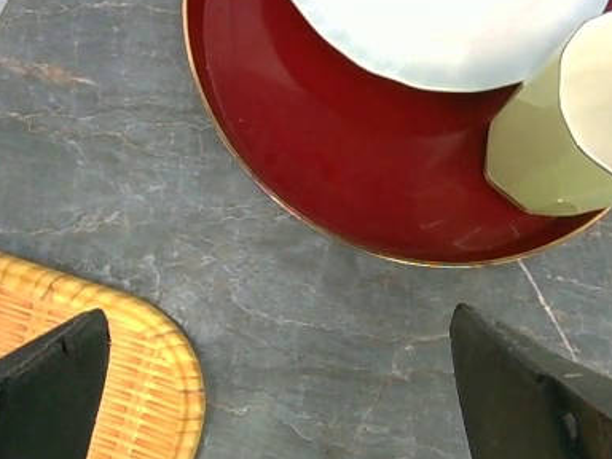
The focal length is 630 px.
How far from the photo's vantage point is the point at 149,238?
358mm

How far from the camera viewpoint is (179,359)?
0.326 m

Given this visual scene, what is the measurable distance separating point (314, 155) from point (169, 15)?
0.125m

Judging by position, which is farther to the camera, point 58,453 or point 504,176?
point 504,176

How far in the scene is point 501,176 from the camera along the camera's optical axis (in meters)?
0.347

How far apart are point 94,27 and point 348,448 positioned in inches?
11.42

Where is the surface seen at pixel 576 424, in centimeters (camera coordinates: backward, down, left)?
(-8.7, 2.7, -3.8)

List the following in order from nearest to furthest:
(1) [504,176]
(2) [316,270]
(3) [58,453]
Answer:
(3) [58,453] → (1) [504,176] → (2) [316,270]

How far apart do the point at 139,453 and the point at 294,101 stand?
0.217m

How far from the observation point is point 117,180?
0.362 meters

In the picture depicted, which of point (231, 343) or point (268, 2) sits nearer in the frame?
point (231, 343)

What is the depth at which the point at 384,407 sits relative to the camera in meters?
0.357

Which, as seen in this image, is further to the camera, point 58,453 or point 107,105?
point 107,105

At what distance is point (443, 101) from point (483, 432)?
0.290 m

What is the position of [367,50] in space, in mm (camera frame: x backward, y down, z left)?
(-347, -98, -33)

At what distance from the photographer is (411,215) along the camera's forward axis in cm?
37.2

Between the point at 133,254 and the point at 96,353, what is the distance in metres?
0.224

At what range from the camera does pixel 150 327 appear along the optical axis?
0.328 meters

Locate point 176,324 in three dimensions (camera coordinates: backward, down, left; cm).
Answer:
(-35.2, 5.4, 7.4)

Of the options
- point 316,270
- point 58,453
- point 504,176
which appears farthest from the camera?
point 316,270

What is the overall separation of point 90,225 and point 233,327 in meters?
0.101

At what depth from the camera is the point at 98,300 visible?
328 millimetres

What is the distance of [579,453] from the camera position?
0.281 feet
